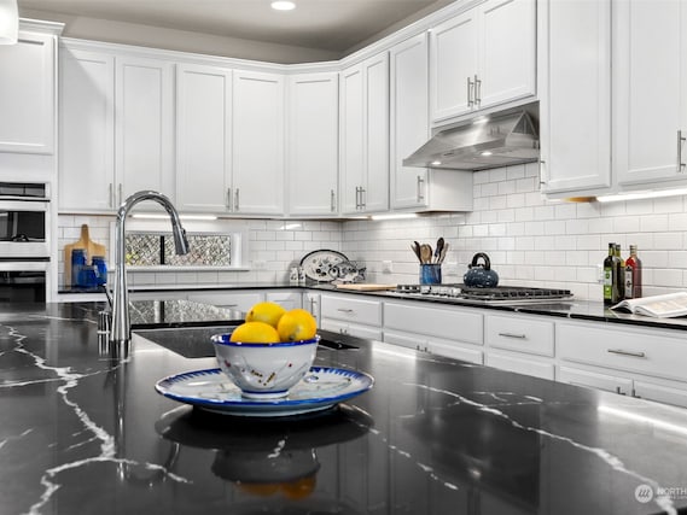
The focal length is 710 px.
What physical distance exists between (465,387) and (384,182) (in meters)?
3.69

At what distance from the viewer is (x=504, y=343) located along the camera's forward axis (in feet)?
10.6

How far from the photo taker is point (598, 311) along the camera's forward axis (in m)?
2.93

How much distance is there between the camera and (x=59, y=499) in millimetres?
663

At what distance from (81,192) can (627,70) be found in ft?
11.5

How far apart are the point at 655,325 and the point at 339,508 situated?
2196 millimetres

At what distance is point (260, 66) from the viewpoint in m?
5.38

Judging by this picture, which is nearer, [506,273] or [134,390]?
[134,390]

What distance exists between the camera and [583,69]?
3.25 meters

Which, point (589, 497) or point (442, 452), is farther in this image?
point (442, 452)

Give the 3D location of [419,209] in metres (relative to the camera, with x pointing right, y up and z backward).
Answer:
(0.48, 0.31, -4.52)

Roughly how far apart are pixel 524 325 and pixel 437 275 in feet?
4.49

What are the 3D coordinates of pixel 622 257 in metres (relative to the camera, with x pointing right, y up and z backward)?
(1.36, 0.00, -3.49)

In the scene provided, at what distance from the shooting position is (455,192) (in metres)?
4.49

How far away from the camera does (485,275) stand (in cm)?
382

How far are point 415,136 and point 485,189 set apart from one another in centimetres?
56

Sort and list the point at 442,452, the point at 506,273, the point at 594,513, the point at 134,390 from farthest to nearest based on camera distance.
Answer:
the point at 506,273, the point at 134,390, the point at 442,452, the point at 594,513

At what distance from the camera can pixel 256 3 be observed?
5.01 meters

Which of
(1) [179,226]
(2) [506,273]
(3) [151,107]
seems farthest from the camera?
(3) [151,107]

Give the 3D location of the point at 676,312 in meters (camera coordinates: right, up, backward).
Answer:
(1.24, -0.21, -2.65)

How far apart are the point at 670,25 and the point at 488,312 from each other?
1419 millimetres

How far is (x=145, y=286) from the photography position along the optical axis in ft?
17.3

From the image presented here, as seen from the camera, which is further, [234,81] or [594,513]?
[234,81]
